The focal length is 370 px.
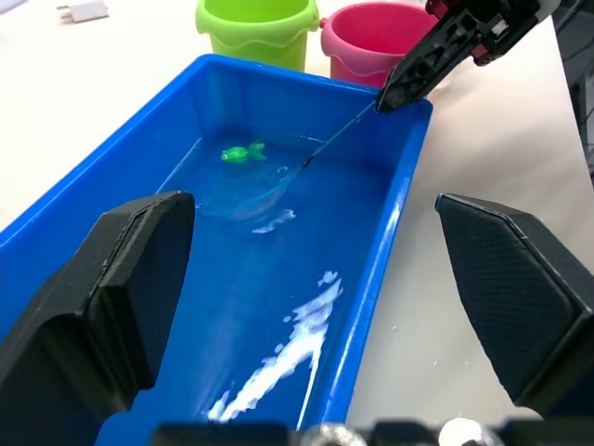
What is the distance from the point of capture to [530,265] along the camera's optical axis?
6.4 centimetres

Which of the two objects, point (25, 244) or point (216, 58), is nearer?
point (25, 244)

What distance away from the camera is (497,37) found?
0.621 ft

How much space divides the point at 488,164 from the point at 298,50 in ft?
0.624

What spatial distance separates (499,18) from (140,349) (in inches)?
8.68

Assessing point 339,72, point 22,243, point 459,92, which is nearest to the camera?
point 22,243

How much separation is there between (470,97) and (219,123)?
261 millimetres

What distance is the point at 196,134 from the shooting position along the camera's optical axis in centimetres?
30.2

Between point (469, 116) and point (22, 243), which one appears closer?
point (22, 243)

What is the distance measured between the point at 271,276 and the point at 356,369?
0.326 ft

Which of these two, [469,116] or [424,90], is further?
[469,116]

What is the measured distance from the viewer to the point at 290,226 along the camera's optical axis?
258 mm

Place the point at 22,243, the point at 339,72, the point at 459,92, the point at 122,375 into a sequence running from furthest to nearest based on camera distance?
the point at 459,92
the point at 339,72
the point at 22,243
the point at 122,375

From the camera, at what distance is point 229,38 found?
11.57 inches

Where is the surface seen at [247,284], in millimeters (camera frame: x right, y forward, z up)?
(-30, 228, -37)

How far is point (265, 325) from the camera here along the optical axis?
21.1 cm

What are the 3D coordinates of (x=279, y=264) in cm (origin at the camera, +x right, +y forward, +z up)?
(-1.0, 23.6, -2.6)

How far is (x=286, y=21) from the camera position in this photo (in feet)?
0.960

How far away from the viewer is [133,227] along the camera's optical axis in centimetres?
6.8

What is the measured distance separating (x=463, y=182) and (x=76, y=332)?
0.971 feet

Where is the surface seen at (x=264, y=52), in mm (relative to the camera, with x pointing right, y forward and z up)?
(-25, 298, 141)

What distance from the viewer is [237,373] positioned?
0.195 meters

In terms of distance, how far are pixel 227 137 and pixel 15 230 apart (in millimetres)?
176
